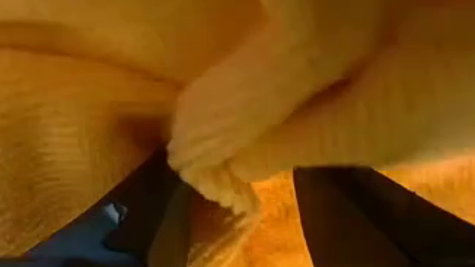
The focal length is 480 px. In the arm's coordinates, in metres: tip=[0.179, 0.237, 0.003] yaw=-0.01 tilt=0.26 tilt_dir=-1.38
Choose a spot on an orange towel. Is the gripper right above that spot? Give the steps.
Orange towel: pixel (214, 159)
Where the gripper would land: (256, 163)
Error right in the picture ≈ -0.011 m
Error up in the picture ≈ 0.018 m
Picture right, in the arm's axes = (cos(yaw), sin(yaw)) = (cos(-0.01), sin(-0.01)) = (1.000, -0.010)
Picture up, in the arm's axes = (-sin(yaw), cos(yaw)) = (0.010, 1.000)
Move = error right × picture right + error up × picture up = -0.011 × (1.000, -0.010) + 0.018 × (0.010, 1.000) = (-0.011, 0.018) m
Target = tip + move = (0.179, 0.237) + (-0.011, 0.018) = (0.168, 0.255) m
Distance to move = √((-0.011)² + 0.018²) = 0.021 m
Lined up (within 0.02 m)? 0.021 ≥ 0.02, so no
